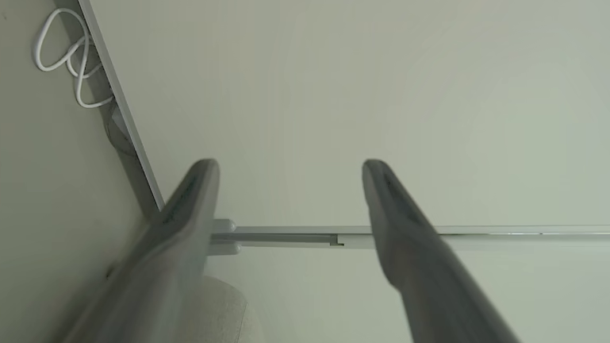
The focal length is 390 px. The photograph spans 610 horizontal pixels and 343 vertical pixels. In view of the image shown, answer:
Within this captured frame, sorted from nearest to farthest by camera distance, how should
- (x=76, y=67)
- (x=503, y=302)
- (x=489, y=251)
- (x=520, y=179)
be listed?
(x=76, y=67) → (x=520, y=179) → (x=489, y=251) → (x=503, y=302)

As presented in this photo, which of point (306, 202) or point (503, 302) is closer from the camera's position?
point (306, 202)

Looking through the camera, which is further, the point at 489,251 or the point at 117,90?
the point at 489,251

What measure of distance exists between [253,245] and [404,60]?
59.8cm

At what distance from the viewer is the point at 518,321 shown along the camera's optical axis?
3.526ft

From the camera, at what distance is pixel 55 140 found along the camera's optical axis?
69.1cm

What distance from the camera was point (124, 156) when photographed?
91.7cm

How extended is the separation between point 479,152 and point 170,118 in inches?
25.25

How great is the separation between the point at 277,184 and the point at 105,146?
386 millimetres

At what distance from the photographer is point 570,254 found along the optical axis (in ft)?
3.012

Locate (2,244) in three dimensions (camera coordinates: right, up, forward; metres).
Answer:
(-0.460, -0.112, 0.583)

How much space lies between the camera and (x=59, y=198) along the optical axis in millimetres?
706

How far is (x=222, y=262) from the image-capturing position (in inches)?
41.76

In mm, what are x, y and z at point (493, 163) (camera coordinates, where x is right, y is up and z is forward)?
(393, 18, 801)

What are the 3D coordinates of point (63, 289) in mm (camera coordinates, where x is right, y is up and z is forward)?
(-444, -216, 713)

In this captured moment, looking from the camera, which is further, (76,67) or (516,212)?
(516,212)

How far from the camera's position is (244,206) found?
929 millimetres

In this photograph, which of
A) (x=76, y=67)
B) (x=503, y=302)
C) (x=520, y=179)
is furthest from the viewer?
(x=503, y=302)

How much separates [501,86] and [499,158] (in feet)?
0.539

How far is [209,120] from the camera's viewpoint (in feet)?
2.593

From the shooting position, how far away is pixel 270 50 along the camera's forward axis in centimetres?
68.8

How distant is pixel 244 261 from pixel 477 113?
685mm

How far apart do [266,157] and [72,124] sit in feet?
1.268
